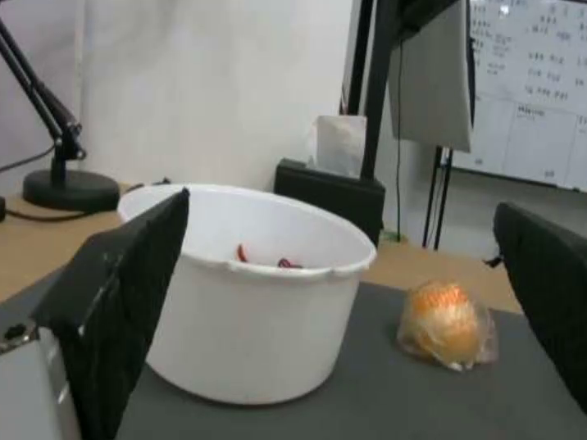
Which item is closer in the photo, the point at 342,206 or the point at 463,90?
the point at 342,206

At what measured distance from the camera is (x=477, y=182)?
290.8 cm

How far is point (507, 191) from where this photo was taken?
289.0cm

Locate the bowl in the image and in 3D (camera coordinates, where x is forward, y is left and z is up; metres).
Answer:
(261, 304), at (0.283, 0.022, -0.044)

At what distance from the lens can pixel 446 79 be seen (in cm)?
175.3

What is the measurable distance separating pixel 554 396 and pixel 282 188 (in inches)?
18.38

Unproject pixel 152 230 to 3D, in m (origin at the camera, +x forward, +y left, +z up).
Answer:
(0.104, 0.036, -0.002)

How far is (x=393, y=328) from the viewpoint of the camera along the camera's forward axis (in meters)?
0.47

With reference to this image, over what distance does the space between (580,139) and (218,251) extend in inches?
122.80

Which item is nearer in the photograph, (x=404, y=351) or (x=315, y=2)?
(x=404, y=351)

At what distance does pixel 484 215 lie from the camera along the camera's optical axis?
2945 millimetres

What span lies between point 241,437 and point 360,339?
0.19m

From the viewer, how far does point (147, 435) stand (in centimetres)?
27.2

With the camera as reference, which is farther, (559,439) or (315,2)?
(315,2)

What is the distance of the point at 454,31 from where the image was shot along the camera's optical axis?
5.409 ft

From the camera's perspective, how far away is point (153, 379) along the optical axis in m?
0.32

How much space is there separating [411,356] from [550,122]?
9.517 ft

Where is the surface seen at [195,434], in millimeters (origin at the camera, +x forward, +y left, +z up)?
(281, 68, -112)
